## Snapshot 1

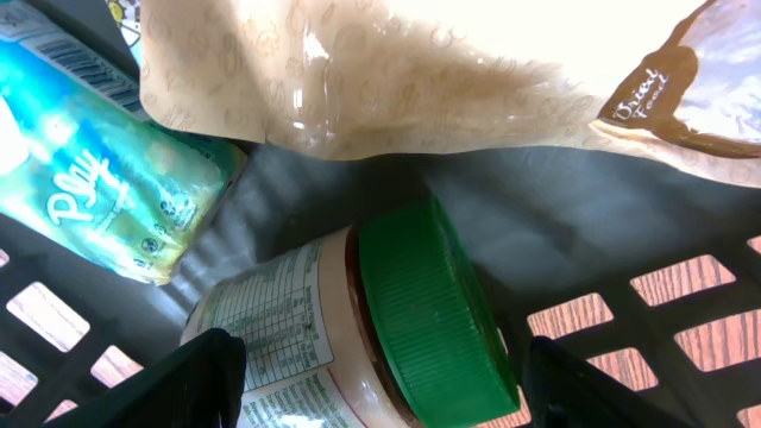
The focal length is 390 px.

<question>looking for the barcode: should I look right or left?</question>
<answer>left</answer>
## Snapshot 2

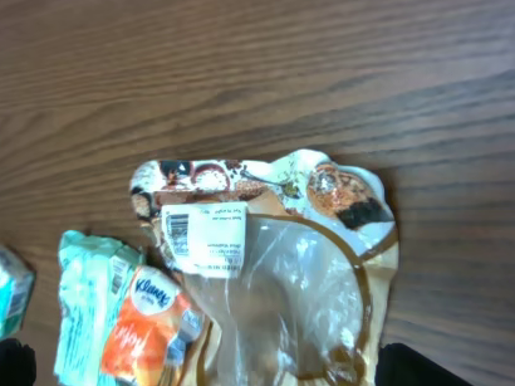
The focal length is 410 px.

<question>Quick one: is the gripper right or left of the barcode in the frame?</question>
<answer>right</answer>
